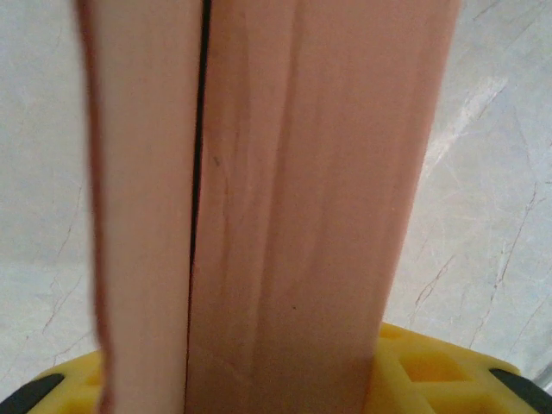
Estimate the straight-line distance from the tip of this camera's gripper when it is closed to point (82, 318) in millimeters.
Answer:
133

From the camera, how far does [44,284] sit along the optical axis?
17.1cm

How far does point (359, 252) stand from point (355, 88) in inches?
1.09

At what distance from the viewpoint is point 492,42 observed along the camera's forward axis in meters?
0.148

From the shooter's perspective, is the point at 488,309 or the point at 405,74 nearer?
the point at 405,74

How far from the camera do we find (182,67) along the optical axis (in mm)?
50

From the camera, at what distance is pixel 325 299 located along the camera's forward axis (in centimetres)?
6.3

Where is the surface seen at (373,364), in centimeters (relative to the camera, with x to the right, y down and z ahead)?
(2.0, 3.1, 6.7)

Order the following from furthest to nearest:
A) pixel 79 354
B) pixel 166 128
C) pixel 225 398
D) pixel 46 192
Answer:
pixel 79 354 > pixel 46 192 > pixel 225 398 > pixel 166 128

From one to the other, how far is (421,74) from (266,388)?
0.065 metres

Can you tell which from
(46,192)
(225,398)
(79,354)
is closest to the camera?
(225,398)

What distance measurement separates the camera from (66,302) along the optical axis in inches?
6.86

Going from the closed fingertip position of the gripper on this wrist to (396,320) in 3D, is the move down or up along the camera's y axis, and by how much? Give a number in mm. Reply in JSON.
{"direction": "down", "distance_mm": 26}

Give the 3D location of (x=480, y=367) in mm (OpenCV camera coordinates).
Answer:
(40, 30, 63)

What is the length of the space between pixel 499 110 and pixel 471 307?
4.05 inches

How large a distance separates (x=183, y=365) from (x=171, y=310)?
1.6 centimetres

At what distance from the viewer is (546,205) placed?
6.64 inches

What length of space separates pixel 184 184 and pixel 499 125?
16.3 centimetres

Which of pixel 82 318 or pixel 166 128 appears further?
pixel 82 318

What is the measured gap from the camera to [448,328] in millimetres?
185

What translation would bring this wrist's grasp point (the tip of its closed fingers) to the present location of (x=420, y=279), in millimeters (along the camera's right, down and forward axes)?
(78, 2, 84)

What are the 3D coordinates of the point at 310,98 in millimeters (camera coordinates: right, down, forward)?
(6, -17, 54)

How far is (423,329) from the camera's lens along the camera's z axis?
18.5 centimetres

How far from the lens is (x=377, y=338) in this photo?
0.217ft

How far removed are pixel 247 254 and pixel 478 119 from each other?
148 millimetres

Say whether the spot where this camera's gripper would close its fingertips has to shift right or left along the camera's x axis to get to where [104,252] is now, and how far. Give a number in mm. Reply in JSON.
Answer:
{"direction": "left", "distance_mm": 24}

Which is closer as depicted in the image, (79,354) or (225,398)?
(225,398)
